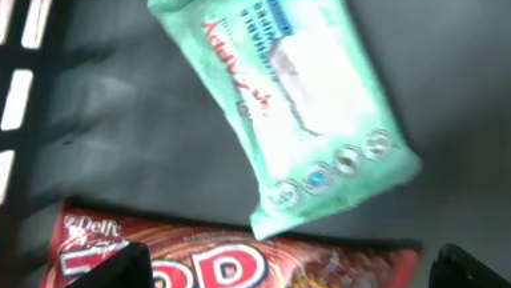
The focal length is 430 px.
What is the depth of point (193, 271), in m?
0.20
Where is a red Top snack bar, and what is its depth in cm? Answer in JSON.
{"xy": [310, 286], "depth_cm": 20.5}
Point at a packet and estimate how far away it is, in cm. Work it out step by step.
Pixel: (261, 30)
Edges: (225, 112), (362, 50)
Span in the image = √((362 − 225)² + (112 − 50)²) = 150 px
Physical span ≈ 6.5 cm
Depth = focal length × physical span ÷ span in the image = 430 × 6.5 ÷ 150 = 18.6 cm
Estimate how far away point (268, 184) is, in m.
0.19
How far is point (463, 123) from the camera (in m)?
0.22
